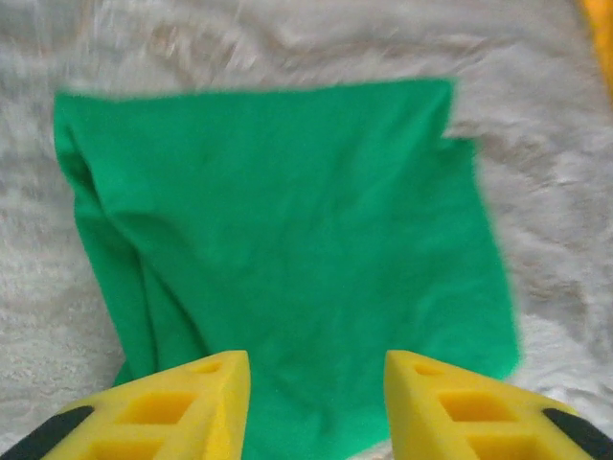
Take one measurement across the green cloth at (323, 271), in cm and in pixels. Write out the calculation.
Real span ≈ 23.3 cm
Edges: (99, 280), (502, 265)
Span in the image = √((502 - 99)² + (280 - 265)²) = 403 px
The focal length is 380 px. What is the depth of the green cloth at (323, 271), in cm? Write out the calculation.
Depth = focal length × real span / span in the image = 380 × 23.3 / 403 = 22.0 cm
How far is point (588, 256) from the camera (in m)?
0.331
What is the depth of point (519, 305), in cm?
29.0
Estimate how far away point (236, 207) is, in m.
0.194
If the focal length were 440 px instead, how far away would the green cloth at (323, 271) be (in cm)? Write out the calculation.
Depth = focal length × real span / span in the image = 440 × 23.3 / 403 = 25.4 cm
